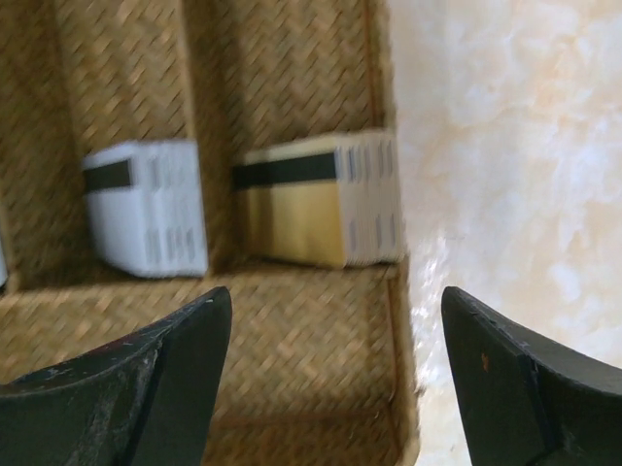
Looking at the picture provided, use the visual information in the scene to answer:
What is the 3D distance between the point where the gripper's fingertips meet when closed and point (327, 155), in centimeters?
6.1

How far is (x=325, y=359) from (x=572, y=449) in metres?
0.195

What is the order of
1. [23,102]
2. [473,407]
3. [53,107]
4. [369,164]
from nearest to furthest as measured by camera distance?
[473,407]
[369,164]
[23,102]
[53,107]

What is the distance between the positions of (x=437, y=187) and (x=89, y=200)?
0.626 ft

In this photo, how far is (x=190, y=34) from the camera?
7.09 inches

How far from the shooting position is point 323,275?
0.181 metres

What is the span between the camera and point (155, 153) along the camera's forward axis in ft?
0.570

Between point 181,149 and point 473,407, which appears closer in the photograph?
point 473,407

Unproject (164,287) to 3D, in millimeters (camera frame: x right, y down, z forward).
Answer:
(-62, 23, 185)

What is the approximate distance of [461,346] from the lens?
0.394 feet

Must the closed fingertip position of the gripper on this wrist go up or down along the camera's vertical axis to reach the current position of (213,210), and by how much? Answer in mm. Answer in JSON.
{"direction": "up", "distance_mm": 32}

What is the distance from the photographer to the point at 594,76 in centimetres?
22.3

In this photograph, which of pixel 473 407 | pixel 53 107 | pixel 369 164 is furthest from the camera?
pixel 53 107

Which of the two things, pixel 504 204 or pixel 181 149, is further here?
pixel 504 204

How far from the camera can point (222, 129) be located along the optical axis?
222mm

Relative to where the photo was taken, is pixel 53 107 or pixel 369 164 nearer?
pixel 369 164

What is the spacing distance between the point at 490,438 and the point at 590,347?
19.6 cm

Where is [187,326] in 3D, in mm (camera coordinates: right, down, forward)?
(-31, 24, 108)

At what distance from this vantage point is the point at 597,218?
23.3cm

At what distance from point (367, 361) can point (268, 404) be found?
0.065m

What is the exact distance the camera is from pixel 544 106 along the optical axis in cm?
22.6

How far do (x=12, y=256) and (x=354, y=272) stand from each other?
14.6 centimetres

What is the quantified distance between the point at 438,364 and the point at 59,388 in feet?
0.734

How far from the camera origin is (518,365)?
8.1cm

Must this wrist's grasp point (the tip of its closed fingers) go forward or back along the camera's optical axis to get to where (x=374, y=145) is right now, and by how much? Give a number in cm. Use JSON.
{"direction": "forward", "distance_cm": 2.2}

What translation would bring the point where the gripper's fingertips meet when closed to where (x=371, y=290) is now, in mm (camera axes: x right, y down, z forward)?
(26, 12, 94)

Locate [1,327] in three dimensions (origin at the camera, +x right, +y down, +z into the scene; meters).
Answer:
(-0.177, 0.055, 0.255)
